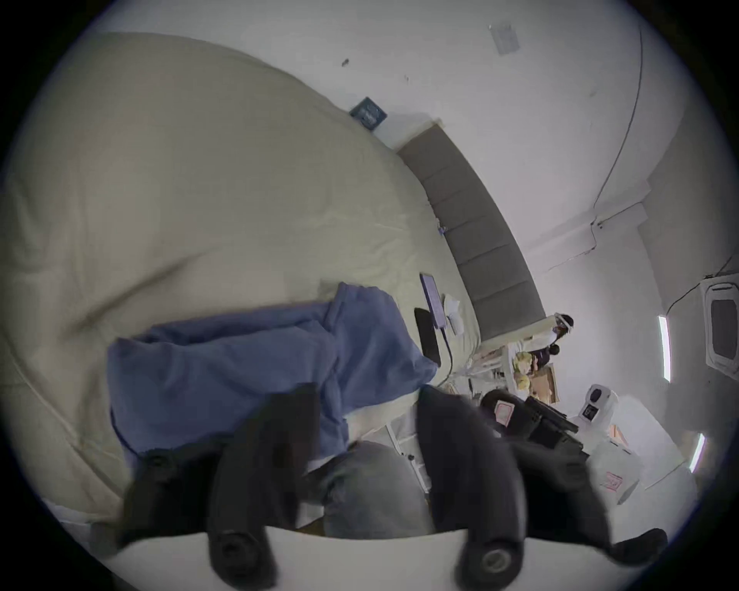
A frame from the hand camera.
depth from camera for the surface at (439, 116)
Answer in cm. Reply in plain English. Close to 94 centimeters.
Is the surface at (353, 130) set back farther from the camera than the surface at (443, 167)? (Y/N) N
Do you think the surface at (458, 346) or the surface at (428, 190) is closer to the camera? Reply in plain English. The surface at (458, 346) is nearer the lens.
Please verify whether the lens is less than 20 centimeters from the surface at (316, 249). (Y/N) N
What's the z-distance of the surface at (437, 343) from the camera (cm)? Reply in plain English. About 53 centimeters.
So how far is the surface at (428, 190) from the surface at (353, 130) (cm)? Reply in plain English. Around 45 centimeters, point to point.
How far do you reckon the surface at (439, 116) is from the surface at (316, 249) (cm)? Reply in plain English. Around 126 centimeters, point to point.
